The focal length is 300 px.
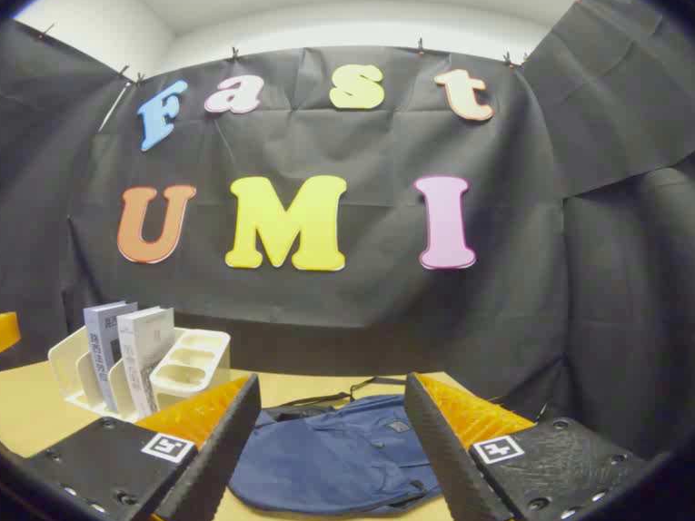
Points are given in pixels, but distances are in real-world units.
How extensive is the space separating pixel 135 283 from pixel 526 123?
142.4 cm

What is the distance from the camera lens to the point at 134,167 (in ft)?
2.744

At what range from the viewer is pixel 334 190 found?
2.734 ft

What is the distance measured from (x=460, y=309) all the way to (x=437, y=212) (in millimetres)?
310

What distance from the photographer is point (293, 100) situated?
34.79 inches

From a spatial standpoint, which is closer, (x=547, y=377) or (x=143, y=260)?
(x=547, y=377)

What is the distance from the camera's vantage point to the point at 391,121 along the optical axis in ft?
2.863

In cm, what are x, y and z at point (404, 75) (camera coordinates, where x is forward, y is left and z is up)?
(89.2, -22.2, 77.5)

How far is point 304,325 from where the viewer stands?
786 mm

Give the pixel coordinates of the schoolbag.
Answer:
(335,461)

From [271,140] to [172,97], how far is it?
550 millimetres

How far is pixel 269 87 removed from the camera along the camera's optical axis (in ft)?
2.929

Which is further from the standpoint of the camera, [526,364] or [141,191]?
[141,191]

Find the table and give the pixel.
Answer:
[26,407]

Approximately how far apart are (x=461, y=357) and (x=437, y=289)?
0.813 ft

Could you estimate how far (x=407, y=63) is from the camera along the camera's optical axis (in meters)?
0.899

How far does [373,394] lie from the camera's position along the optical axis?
2.250 ft

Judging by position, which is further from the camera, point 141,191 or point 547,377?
point 141,191

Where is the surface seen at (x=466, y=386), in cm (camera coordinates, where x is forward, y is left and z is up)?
(77.3, -36.5, -42.2)
